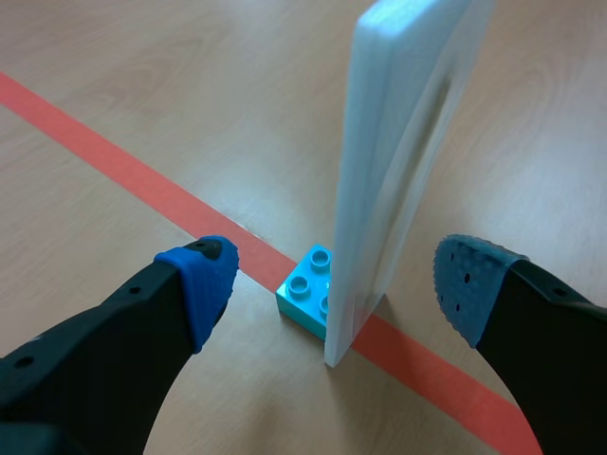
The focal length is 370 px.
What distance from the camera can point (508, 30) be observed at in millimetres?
278

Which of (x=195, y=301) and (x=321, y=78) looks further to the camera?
(x=321, y=78)

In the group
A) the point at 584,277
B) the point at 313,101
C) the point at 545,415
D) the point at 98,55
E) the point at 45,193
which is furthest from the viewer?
the point at 98,55

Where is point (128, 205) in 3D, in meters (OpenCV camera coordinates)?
(-0.095, -0.016, 0.199)

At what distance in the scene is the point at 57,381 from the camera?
0.062 meters

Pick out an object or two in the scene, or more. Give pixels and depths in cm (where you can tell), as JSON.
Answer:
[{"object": "small cyan brick", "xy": [309, 288], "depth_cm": 15.2}, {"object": "card", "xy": [398, 161]}]

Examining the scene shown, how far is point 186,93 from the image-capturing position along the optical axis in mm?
243

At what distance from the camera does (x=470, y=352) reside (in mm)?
162

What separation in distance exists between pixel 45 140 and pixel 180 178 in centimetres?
9.2

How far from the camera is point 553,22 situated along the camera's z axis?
0.931ft

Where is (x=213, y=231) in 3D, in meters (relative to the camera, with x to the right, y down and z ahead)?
(-0.047, -0.001, 0.191)

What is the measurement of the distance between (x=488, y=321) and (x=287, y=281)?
0.254 feet

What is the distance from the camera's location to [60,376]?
0.063m

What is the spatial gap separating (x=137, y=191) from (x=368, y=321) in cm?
14.0

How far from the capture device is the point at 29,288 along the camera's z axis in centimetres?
17.5

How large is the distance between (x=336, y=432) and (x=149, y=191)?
0.499 ft

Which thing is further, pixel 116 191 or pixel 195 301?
pixel 116 191

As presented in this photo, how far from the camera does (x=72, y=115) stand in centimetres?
23.3
